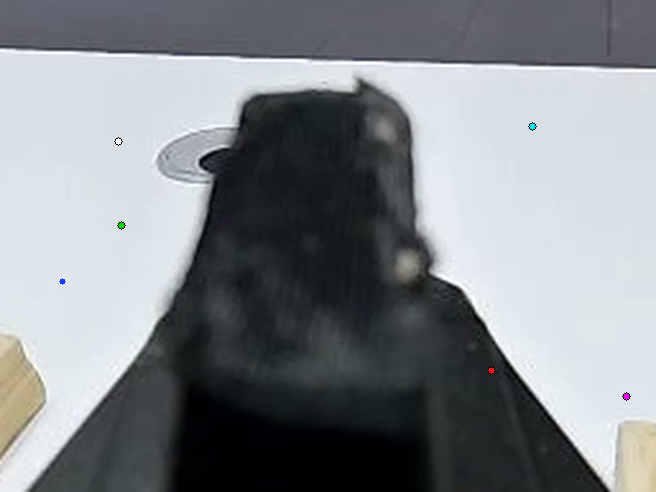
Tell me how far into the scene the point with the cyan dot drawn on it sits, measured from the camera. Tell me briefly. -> 324 millimeters from the camera.
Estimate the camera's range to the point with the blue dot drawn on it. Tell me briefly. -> Maybe 260 millimeters.
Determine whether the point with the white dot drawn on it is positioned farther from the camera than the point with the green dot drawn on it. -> yes
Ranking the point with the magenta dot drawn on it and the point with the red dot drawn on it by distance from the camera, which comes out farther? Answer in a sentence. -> My answer is the point with the magenta dot drawn on it.
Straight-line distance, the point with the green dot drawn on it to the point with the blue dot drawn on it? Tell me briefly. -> Close to 36 millimeters.
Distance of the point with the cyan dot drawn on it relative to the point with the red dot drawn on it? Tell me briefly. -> About 265 millimeters apart.
